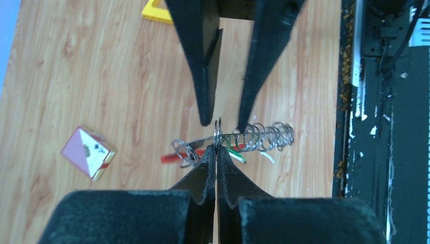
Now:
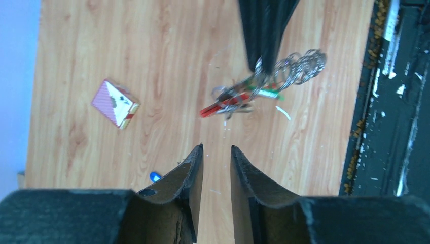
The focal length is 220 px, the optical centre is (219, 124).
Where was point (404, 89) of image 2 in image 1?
[376, 130]
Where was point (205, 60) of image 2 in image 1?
[185, 106]
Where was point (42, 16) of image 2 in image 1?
[11, 61]
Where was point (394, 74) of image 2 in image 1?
[366, 116]
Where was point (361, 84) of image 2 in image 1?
[338, 125]
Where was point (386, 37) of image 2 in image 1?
[353, 83]
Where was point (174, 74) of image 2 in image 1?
[154, 120]
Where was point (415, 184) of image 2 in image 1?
[401, 224]
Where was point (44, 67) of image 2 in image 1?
[8, 114]
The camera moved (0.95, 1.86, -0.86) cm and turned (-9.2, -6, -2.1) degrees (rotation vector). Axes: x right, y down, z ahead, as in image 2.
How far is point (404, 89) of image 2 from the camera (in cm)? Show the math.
Match in image 1: (376, 130)
Lens distortion: small
Without the rotation = (376, 130) rotated by (9.2, 6, 2.1) degrees = (415, 100)
Disparity in x = 415 − 404 = 11 px
Pixels from centre = 415 − 219 = 196 px
Depth = (focal length × move right − pixels from centre × move ahead) / disparity = (220 × 0.95 − 196 × (-0.86)) / 11 = (209 − (-168.56)) / 11 = 377.56 / 11 = 34.3 cm
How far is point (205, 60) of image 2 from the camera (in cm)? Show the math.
Match in image 1: (185, 106)
Lens distortion: small
Without the rotation = (185, 106) rotated by (9.2, 6, 2.1) degrees = (209, 69)
Disparity in y = 69 − 60 = 9 px, too small to triangulate
Depth ≈ 42.1 cm
